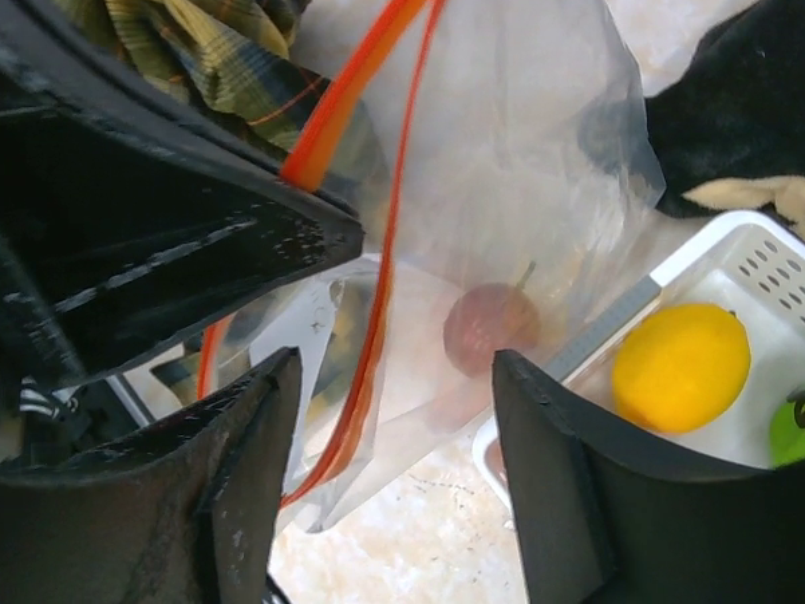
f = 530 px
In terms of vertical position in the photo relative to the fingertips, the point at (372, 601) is further down.
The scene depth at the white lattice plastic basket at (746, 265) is 12.6 in.
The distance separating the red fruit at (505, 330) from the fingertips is 9.5 in.
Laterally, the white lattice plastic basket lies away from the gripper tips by 8.3 in right.
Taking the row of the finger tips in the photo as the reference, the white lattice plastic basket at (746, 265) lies above it.
